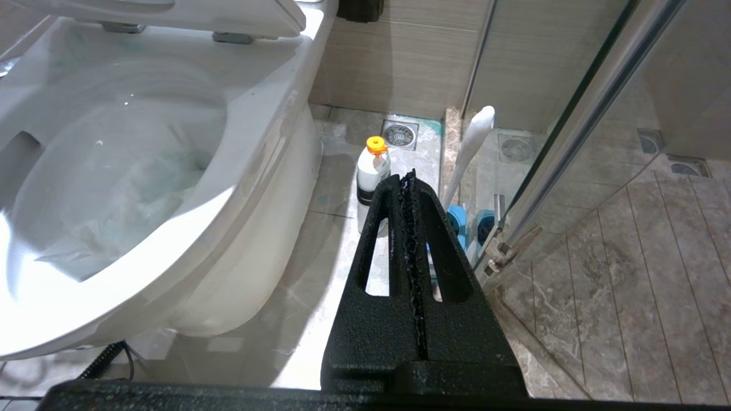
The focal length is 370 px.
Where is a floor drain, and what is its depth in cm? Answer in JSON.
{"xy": [400, 133], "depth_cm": 99.5}
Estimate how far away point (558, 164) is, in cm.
32.3
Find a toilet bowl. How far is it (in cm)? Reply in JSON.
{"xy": [161, 149], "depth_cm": 61.9}
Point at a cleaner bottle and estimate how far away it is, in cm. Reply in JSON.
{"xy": [374, 161], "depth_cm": 63.6}
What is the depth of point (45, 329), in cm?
31.1
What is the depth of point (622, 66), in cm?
25.3
